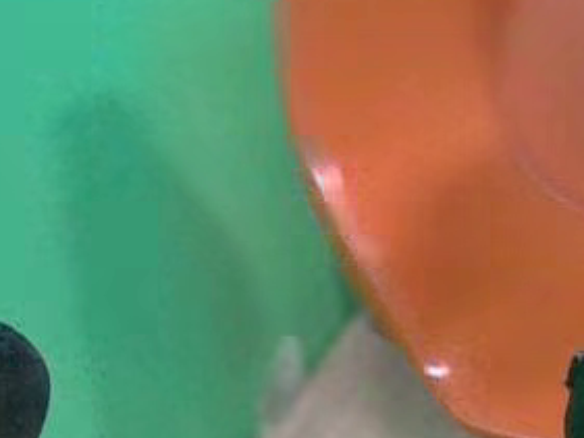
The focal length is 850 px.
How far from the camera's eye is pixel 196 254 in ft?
1.18

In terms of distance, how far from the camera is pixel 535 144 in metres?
0.33

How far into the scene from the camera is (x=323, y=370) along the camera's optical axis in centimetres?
45.3

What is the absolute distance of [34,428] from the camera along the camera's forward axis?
9.8 cm

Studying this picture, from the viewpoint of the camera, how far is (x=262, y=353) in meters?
0.41

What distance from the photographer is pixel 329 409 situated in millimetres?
425

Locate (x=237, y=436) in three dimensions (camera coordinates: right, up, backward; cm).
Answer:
(-2.6, -10.4, -39.6)

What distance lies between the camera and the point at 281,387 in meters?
0.43

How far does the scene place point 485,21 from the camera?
0.32 meters

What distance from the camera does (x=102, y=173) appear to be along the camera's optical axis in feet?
1.01
